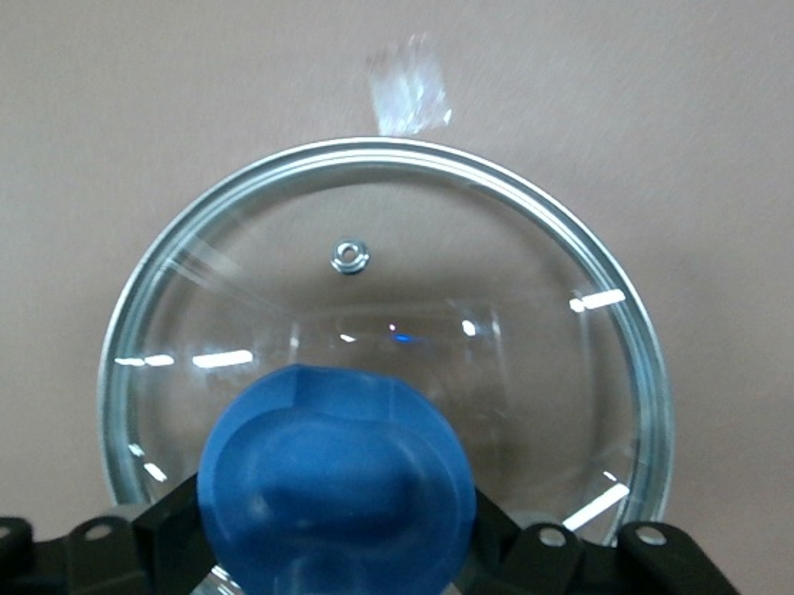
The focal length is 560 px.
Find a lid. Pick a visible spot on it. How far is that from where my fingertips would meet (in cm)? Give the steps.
Where the fingertips would meet: at (335, 467), depth ≈ 16.4 cm
Lid: at (405, 259), depth ≈ 18.1 cm
Forward = object depth - fingertip depth = 18.1 - 16.4 = 1.7 cm
Right of the fingertips ≈ 2.2 cm
Down from the fingertips ≈ -6.2 cm
Total distance = √(forward² + right² + down²) = √(1.7² + 2.2² + (-6.2)²) = 6.8 cm
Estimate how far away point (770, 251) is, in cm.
17.5
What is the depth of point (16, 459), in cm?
19.7
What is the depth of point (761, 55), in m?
0.172
